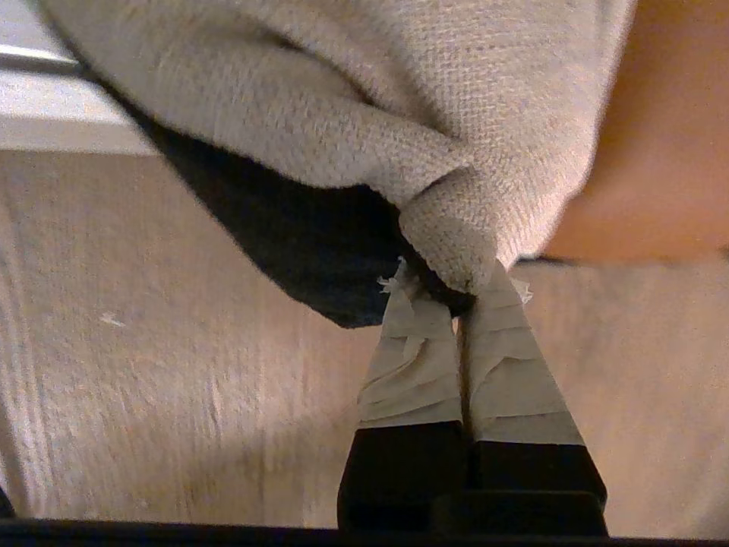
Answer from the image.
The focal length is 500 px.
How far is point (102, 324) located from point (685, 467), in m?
Around 1.342 m
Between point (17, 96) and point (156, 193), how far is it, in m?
Around 0.107 m
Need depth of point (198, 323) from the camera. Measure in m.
Around 0.355 m
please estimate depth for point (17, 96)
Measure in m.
Around 0.213 m
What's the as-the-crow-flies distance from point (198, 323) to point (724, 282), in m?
Around 1.002 m
